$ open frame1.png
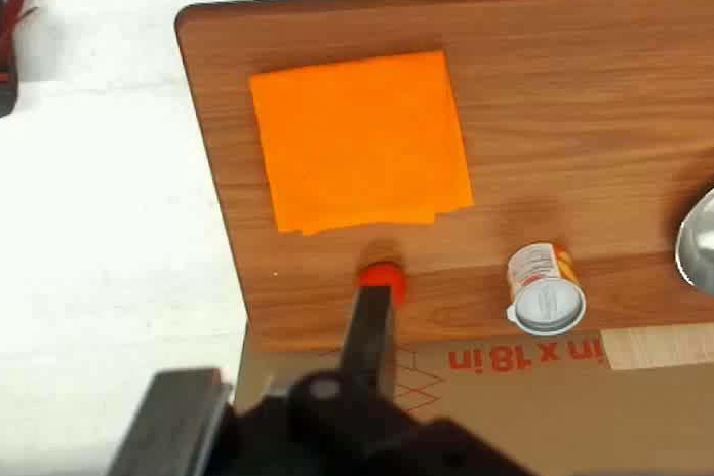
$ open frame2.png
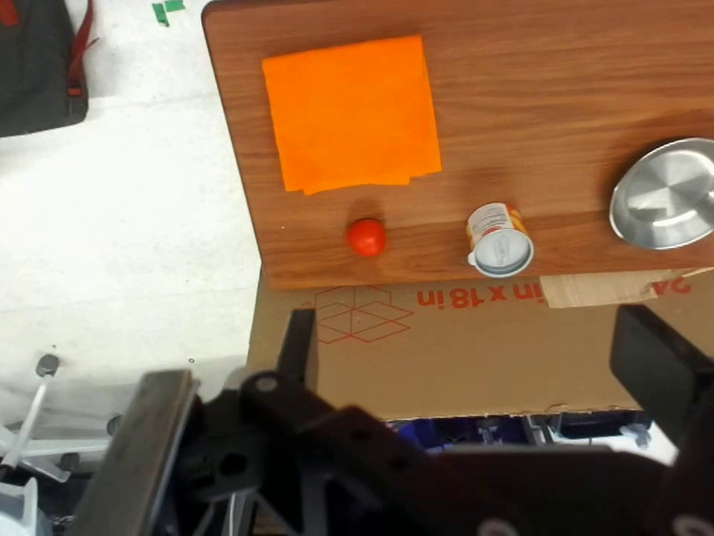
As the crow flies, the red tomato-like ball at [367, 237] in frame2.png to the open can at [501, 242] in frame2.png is 146 millimeters.
